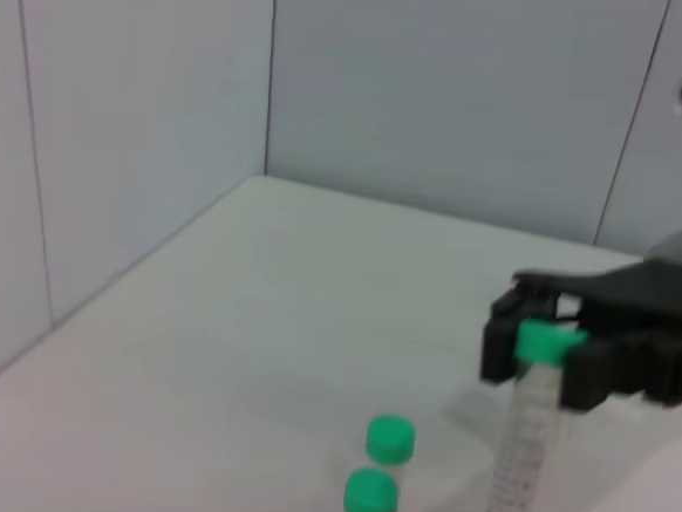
Q1. Is the surface at (357, 332) more than 40 centimetres from where the picture was taken?
A1. Yes.

Q2. If you stretched a string from the surface at (584, 150) straight to the surface at (529, 31), how long would it be?
A2. 13.7 centimetres.

Q3. For the surface at (536, 243) and the surface at (177, 5), whose distance to the camera is larger?
A3. The surface at (536, 243).

Q4. Please tell me the depth of the surface at (512, 2) as seen from the camera.
A4. 71.2 centimetres.

